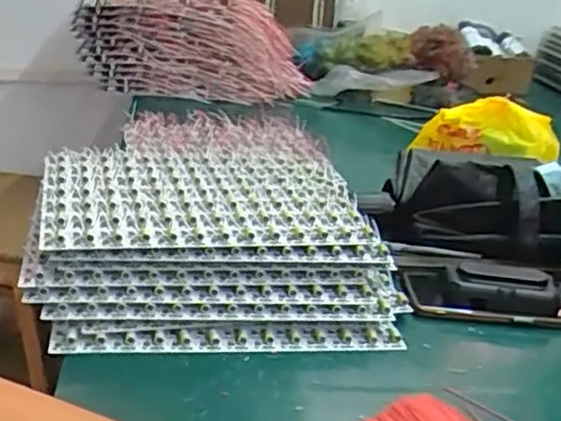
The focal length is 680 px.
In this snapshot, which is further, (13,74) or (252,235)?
(13,74)

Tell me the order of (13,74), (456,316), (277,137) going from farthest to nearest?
(13,74)
(277,137)
(456,316)

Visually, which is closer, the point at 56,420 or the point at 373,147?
the point at 56,420

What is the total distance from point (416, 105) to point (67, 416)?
1092mm

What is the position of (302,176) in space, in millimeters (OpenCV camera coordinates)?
(24, -37, 742)

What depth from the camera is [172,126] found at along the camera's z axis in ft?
3.477

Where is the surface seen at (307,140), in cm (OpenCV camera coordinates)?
(4.2, -10.7, 104.2)

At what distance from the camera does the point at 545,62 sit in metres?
1.358

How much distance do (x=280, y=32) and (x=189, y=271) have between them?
0.845m

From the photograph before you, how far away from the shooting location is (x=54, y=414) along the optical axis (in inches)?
12.38

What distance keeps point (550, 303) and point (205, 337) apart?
316 millimetres

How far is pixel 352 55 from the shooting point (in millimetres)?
1304

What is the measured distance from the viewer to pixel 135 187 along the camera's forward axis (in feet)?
2.194

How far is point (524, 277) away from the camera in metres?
0.631

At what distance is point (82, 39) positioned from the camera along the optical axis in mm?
1242

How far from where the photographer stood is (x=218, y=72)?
1248mm

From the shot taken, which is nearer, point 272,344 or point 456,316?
point 272,344

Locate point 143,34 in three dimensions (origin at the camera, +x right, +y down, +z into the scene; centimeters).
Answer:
(-24.4, -31.5, 120.5)

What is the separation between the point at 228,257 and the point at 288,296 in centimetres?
6.1

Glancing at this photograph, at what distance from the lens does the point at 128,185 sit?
0.671 meters

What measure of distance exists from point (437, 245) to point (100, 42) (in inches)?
30.66

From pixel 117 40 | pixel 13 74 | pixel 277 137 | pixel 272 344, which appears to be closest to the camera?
pixel 272 344

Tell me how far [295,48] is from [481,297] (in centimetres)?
80.1
